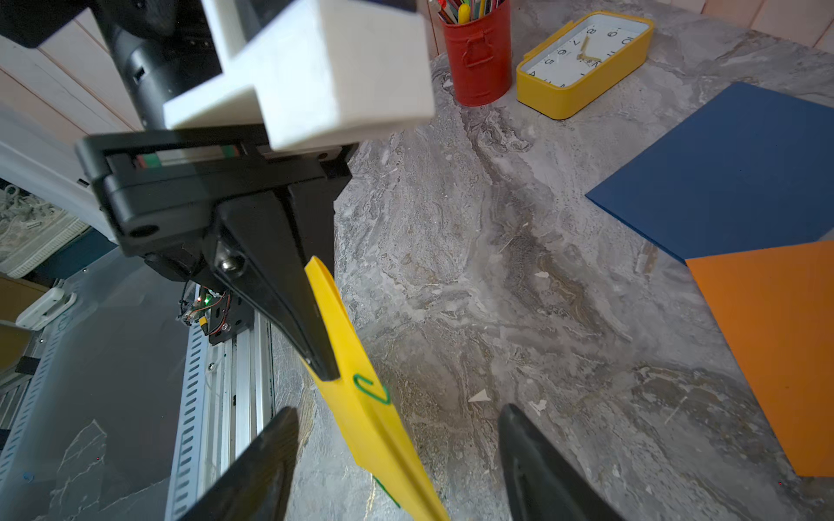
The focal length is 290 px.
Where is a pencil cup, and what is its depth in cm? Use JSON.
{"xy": [476, 40], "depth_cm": 39.3}
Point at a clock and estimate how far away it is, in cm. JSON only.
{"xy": [595, 51], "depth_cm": 37.6}
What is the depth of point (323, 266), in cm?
10.7
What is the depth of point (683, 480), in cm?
20.3
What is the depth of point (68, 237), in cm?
61.8
